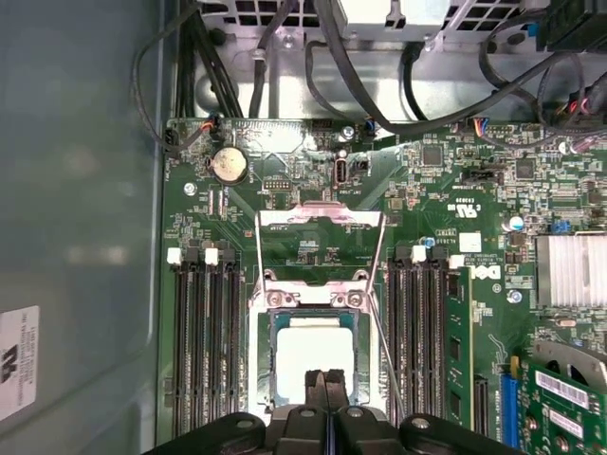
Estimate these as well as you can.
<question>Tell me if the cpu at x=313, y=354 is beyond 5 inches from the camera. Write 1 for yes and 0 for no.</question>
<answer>1</answer>
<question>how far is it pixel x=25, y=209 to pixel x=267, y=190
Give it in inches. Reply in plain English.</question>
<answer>It's about 5.2 inches.</answer>
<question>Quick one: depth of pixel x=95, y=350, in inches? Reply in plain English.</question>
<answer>6.1 inches or so.</answer>
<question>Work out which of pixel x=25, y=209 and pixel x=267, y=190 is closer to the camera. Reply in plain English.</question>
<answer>Pixel x=25, y=209 is nearer the lens.</answer>
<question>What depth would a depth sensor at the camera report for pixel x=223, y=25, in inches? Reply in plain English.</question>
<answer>The depth is 9.4 inches.</answer>
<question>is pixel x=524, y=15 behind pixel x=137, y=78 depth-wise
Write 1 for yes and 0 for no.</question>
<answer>1</answer>
